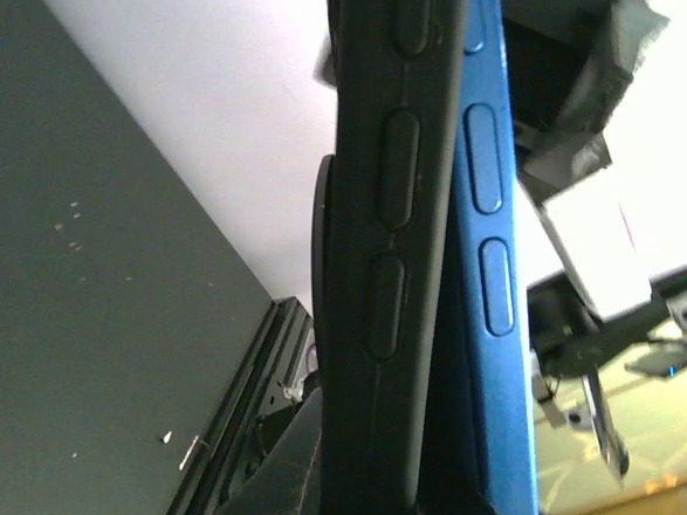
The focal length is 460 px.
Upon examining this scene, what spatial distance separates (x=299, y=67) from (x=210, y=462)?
0.53m

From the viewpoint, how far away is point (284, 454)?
0.07 metres

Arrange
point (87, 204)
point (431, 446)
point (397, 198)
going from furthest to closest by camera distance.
1. point (87, 204)
2. point (431, 446)
3. point (397, 198)

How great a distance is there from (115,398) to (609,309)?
45.3 centimetres

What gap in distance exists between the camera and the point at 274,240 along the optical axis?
0.78 m

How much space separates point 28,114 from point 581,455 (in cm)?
349.1

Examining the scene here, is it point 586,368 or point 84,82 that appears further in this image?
point 84,82

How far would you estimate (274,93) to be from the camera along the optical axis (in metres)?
0.68

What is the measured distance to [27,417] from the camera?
1.157 ft

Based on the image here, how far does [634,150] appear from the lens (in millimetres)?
663

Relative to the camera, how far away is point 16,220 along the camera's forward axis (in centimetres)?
42.3

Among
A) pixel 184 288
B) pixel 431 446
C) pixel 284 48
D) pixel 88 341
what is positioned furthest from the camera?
pixel 284 48

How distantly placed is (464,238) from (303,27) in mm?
668

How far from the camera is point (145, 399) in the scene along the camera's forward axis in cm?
45.4

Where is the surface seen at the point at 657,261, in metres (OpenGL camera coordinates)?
(0.519, -0.007, -0.738)

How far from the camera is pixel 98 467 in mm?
382

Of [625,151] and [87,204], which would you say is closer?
[87,204]

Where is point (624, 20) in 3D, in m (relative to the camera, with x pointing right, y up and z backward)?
(0.094, 0.079, -0.148)

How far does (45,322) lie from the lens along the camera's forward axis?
1.317 feet

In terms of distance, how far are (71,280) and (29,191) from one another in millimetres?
97

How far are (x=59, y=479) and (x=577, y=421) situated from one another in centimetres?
83.8

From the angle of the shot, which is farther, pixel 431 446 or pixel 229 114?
pixel 229 114

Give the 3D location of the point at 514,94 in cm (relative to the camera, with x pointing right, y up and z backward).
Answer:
(7.2, 6.9, -19.0)
